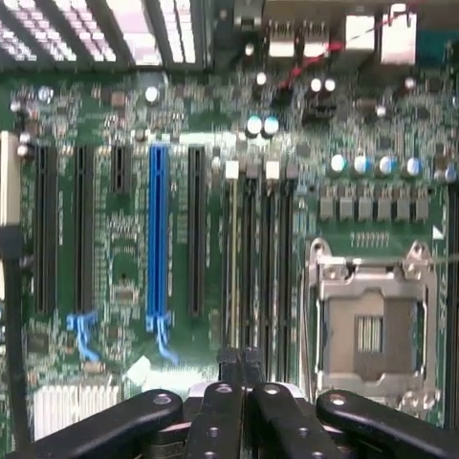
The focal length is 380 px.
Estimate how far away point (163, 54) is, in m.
0.188
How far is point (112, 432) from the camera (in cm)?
8.5
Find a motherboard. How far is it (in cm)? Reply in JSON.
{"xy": [181, 124], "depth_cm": 20.8}
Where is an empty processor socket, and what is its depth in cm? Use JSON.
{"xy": [372, 326], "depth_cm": 20.6}
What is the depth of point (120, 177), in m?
0.200
